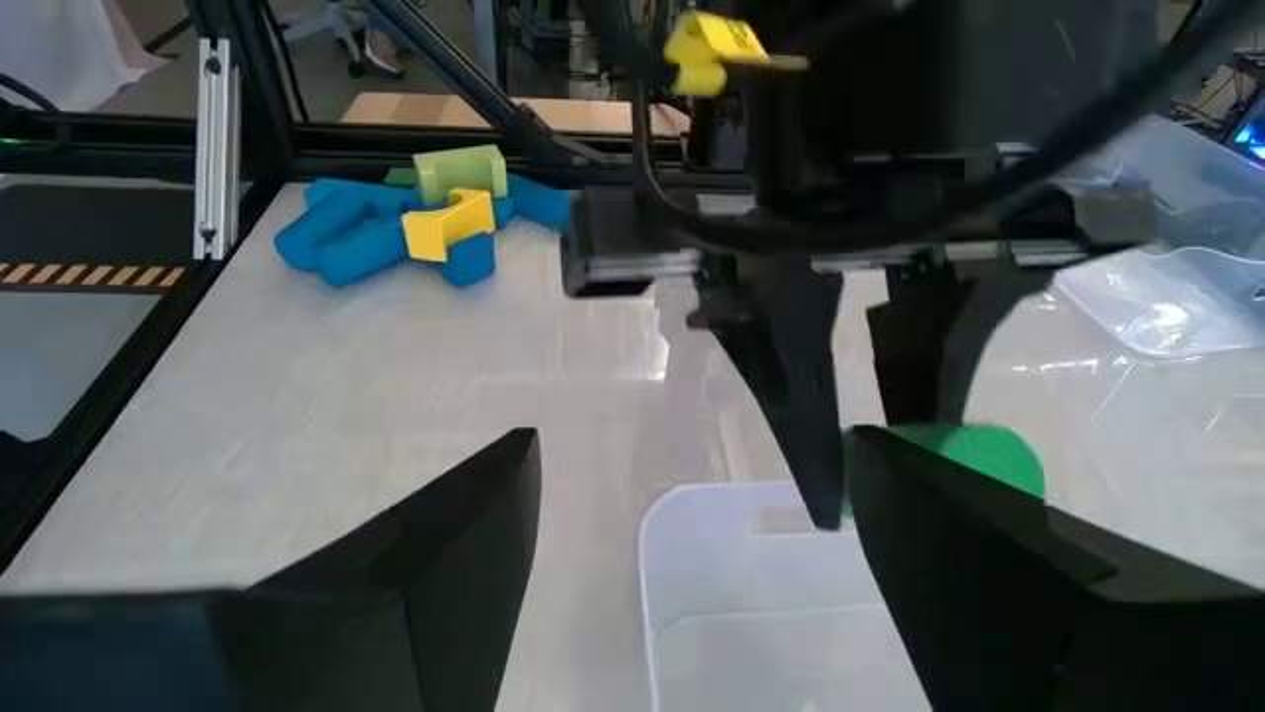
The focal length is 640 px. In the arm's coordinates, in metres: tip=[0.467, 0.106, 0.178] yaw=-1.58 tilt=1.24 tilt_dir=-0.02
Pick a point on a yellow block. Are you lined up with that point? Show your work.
Yellow block: pixel (437, 228)
Where the gripper would land if lowered vertically: below the picture
Offset right in the picture ≈ -0.132 m
Offset up in the picture ≈ 0.297 m
Picture right, in the arm's axes = (cos(yaw), sin(yaw)) = (cos(-1.58), sin(-1.58)) = (-0.009, -1.000)
Picture up, in the arm's axes = (-sin(yaw), cos(yaw)) = (1.000, -0.009)
Move = offset right · picture right + offset up · picture up = -0.132 · (-0.009, -1.000) + 0.297 · (1.000, -0.009) = (0.298, 0.129) m
New position = tip + move = (0.467, 0.106) + (0.298, 0.129) = (0.765, 0.235) m
Distance to move = √(0.298² + 0.129²) = 0.325 m
Lined up (within 0.02 m)? 0.325 ≥ 0.02, so no
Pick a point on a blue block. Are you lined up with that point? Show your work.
Blue block: pixel (467, 267)
Where the gripper would land if lowered vertically: below the picture
Offset right in the picture ≈ -0.114 m
Offset up in the picture ≈ 0.285 m
Picture right, in the arm's axes = (cos(yaw), sin(yaw)) = (cos(-1.58), sin(-1.58)) = (-0.009, -1.000)
Picture up, in the arm's axes = (-sin(yaw), cos(yaw)) = (1.000, -0.009)
Move = offset right · picture right + offset up · picture up = -0.114 · (-0.009, -1.000) + 0.285 · (1.000, -0.009) = (0.286, 0.111) m
New position = tip + move = (0.467, 0.106) + (0.286, 0.111) = (0.753, 0.217) m
Distance to move = √(0.286² + 0.111²) = 0.307 m
Lined up (within 0.02 m)? 0.307 ≥ 0.02, so no
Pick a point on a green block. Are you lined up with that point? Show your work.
Green block: pixel (463, 167)
Where the gripper would land if lowered vertically: below the picture
Offset right in the picture ≈ -0.129 m
Offset up in the picture ≈ 0.369 m
Picture right, in the arm's axes = (cos(yaw), sin(yaw)) = (cos(-1.58), sin(-1.58)) = (-0.009, -1.000)
Picture up, in the arm's axes = (-sin(yaw), cos(yaw)) = (1.000, -0.009)
Move = offset right · picture right + offset up · picture up = -0.129 · (-0.009, -1.000) + 0.369 · (1.000, -0.009) = (0.370, 0.126) m
New position = tip + move = (0.467, 0.106) + (0.370, 0.126) = (0.837, 0.232) m
Distance to move = √(0.370² + 0.126²) = 0.391 m
Lined up (within 0.02 m)? 0.391 ≥ 0.02, so no
